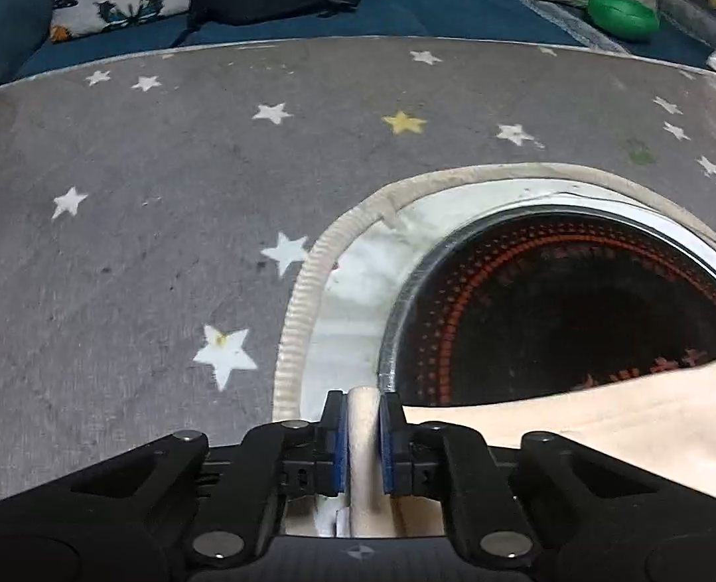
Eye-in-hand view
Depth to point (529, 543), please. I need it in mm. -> 58 mm
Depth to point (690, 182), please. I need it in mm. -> 300 mm
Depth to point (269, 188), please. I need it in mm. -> 257 mm
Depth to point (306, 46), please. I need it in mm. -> 368 mm
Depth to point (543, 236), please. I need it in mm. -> 255 mm
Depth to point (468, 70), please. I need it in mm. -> 361 mm
